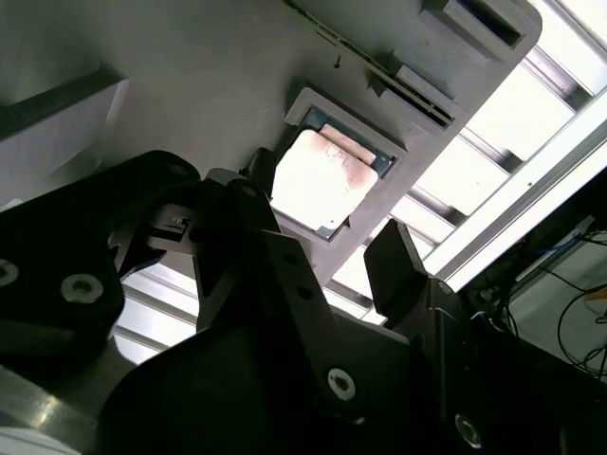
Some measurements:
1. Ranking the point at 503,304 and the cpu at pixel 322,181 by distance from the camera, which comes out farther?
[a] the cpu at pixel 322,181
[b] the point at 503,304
b
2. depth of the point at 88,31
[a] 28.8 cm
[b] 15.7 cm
b
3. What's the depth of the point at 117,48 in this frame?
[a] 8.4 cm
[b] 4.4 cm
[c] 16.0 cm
c
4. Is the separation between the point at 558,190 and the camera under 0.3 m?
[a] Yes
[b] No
a
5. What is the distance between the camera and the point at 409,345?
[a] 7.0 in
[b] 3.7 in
b
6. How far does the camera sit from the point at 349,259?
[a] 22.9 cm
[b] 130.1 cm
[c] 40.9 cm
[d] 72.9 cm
a
